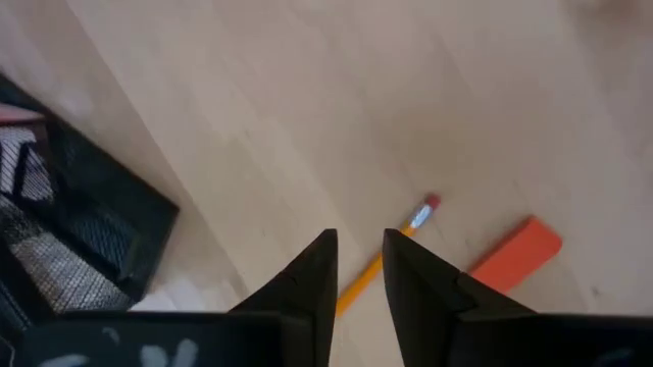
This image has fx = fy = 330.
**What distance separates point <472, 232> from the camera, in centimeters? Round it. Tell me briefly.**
The distance between the lens and point <472, 232> is 18 cm.

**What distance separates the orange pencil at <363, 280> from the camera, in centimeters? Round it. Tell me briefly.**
The distance between the lens and the orange pencil at <363, 280> is 21 cm.

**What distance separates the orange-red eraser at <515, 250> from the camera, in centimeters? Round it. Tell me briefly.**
The distance between the lens and the orange-red eraser at <515, 250> is 17 cm.

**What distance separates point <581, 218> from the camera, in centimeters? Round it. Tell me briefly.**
The distance between the lens and point <581, 218> is 16 cm.

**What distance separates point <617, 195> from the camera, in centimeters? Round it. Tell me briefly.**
The distance between the lens and point <617, 195> is 15 cm.

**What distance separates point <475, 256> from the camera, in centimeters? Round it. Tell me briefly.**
The distance between the lens and point <475, 256> is 18 cm.

